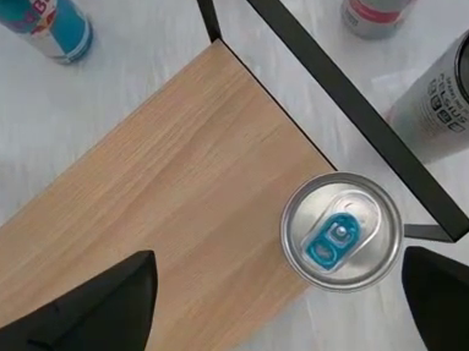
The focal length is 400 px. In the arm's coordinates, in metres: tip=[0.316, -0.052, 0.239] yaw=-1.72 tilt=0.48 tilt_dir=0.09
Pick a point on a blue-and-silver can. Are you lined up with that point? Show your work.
Blue-and-silver can: pixel (34, 10)
Where the gripper would land: (283, 267)
Gap right in the image ≈ -0.182 m
Gap up in the image ≈ 0.183 m
Image right, in the arm's axes = (cos(yaw), sin(yaw)) = (cos(-1.72), sin(-1.72)) = (-0.149, -0.989)
Image up, in the arm's axes = (-sin(yaw), cos(yaw)) = (0.989, -0.149)
Move = gap right × image right + gap up × image up = -0.182 × (-0.149, -0.989) + 0.183 × (0.989, -0.149) = (0.208, 0.153) m
New position = tip + move = (0.316, -0.052) + (0.208, 0.153) = (0.524, 0.101) m
Distance to move = √(0.208² + 0.153²) = 0.258 m
Lined up (within 0.02 m)? 0.258 ≥ 0.02, so no
